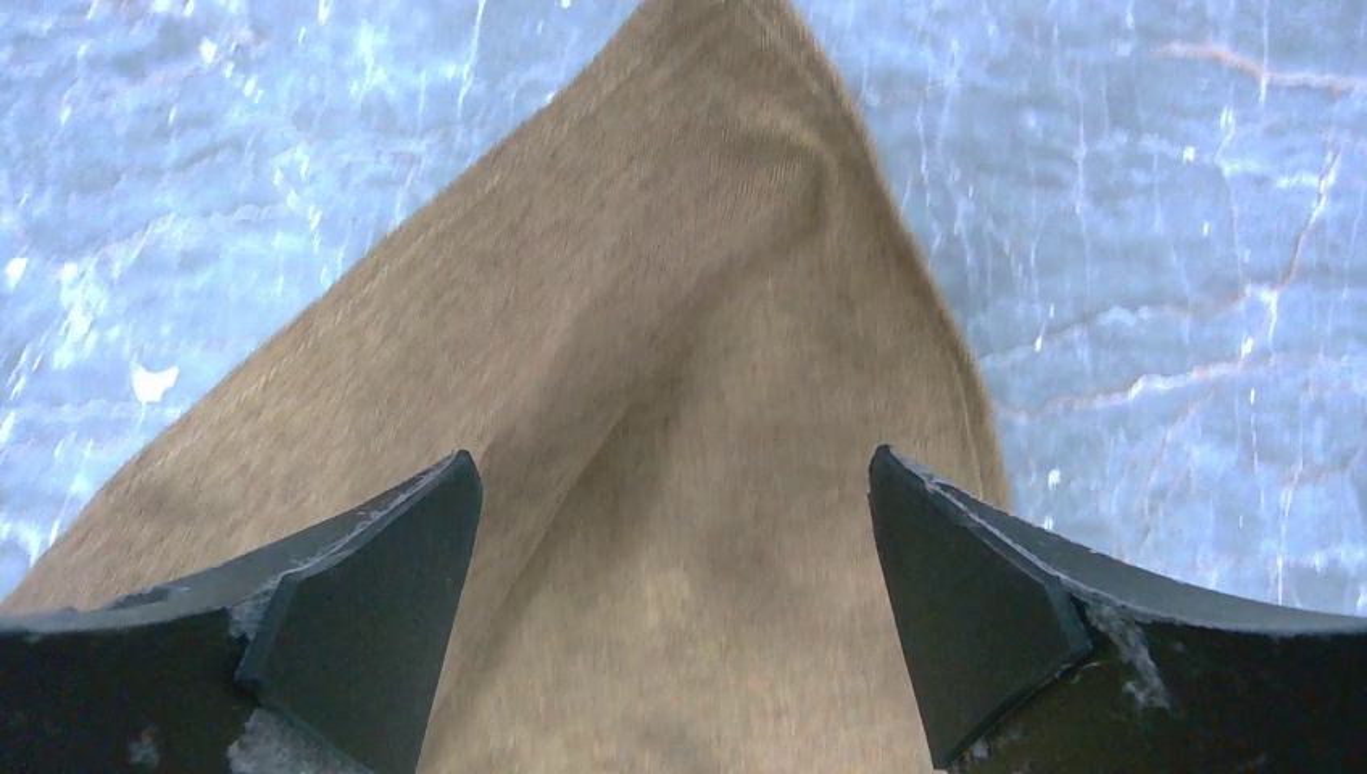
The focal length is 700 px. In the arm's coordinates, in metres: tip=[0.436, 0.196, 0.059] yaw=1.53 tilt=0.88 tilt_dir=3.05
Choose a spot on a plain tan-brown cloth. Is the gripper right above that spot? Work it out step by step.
Plain tan-brown cloth: at (647, 321)
Going straight down, the gripper lands at: (664, 447)
Error right in the image ≈ -0.004 m
Error up in the image ≈ 0.036 m
Image right, in the arm's axes = (cos(yaw), sin(yaw)) = (cos(1.53), sin(1.53)) = (0.041, 0.999)
Image up, in the arm's axes = (-sin(yaw), cos(yaw)) = (-0.999, 0.041)
Move = error right × image right + error up × image up = -0.004 × (0.041, 0.999) + 0.036 × (-0.999, 0.041) = (-0.036, -0.003) m
Goal = tip + move = (0.436, 0.196) + (-0.036, -0.003) = (0.400, 0.193) m
Distance to move = √((-0.036)² + (-0.003)²) = 0.036 m
Lined up (within 0.02 m)? 0.036 ≥ 0.02, so no
